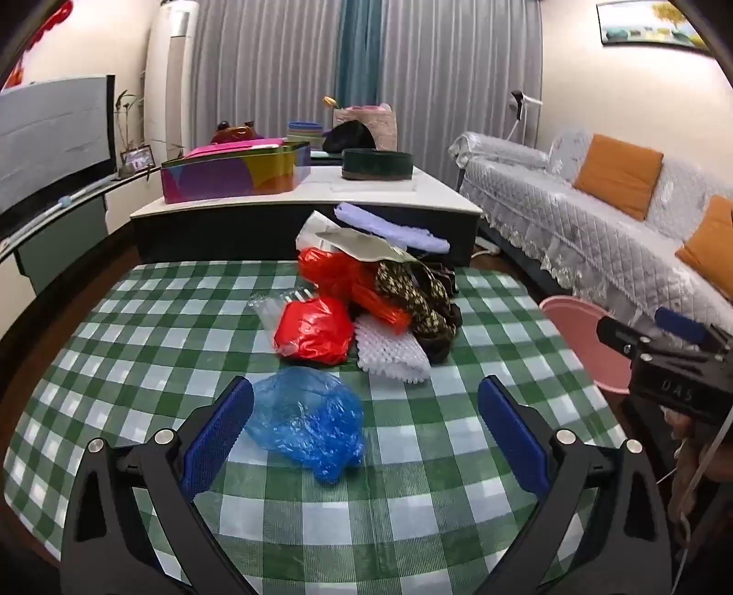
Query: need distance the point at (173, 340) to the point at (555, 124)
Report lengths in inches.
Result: Roughly 101.8 inches
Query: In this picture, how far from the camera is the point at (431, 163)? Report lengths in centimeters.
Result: Roughly 206.1 centimeters
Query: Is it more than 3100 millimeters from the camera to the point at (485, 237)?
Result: Nope
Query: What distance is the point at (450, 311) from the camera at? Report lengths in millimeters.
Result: Roughly 286 millimeters
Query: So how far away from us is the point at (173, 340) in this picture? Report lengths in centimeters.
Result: Roughly 26.8 centimeters
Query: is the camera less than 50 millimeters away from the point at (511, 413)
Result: Nope
